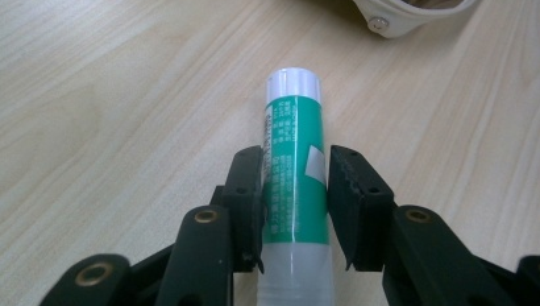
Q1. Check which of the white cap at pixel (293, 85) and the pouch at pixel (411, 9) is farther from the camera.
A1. pouch

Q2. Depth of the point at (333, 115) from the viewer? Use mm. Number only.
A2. 145

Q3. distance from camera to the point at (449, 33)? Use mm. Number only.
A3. 175

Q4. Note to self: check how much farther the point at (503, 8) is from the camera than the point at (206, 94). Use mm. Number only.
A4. 43

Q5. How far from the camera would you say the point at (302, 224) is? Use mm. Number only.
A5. 86

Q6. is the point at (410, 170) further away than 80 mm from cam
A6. Yes

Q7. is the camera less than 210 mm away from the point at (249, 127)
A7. Yes

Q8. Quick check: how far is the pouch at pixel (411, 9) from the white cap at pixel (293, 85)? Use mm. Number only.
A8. 77

